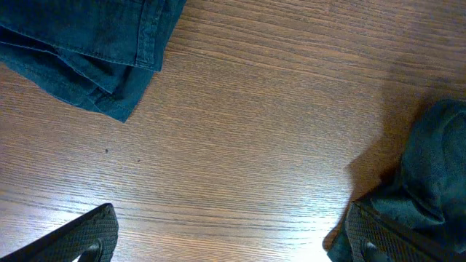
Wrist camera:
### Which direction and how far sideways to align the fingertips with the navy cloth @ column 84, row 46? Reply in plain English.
The lateral offset of the navy cloth @ column 84, row 46 from the gripper fingertips is 10 centimetres left.

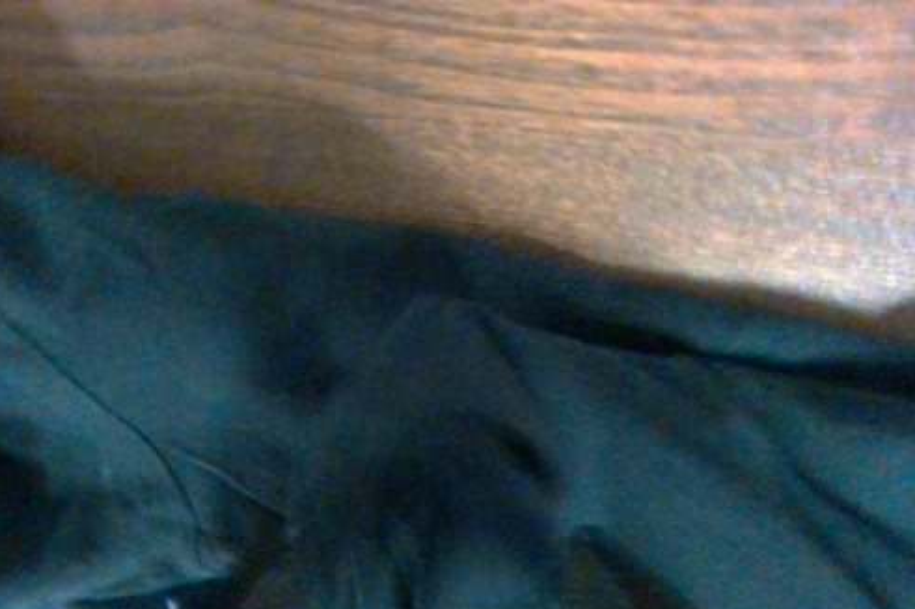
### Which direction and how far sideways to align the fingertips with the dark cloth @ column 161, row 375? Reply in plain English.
The lateral offset of the dark cloth @ column 161, row 375 from the gripper fingertips is 7 centimetres left.

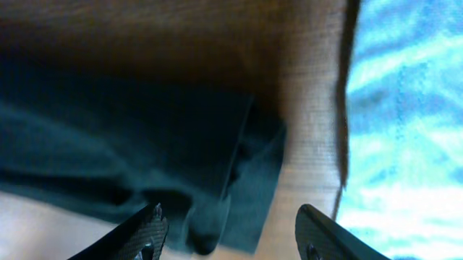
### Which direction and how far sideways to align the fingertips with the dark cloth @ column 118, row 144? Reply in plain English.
The lateral offset of the dark cloth @ column 118, row 144 from the gripper fingertips is 5 centimetres left.

